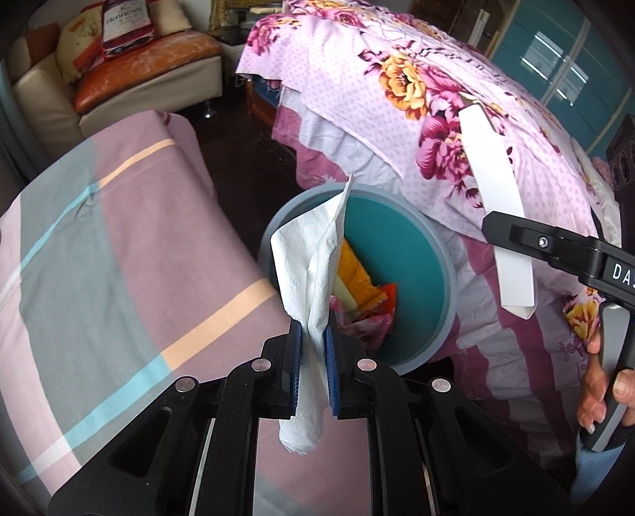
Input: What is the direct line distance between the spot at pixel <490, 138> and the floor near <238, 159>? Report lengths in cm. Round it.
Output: 98cm
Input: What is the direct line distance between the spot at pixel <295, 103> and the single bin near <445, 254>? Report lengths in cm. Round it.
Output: 46cm
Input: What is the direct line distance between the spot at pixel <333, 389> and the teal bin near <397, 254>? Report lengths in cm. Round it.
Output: 32cm
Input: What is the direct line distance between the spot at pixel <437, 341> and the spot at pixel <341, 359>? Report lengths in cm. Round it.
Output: 20cm
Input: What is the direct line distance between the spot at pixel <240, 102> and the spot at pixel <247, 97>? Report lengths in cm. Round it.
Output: 48cm
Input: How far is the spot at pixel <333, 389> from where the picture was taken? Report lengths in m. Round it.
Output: 0.07m
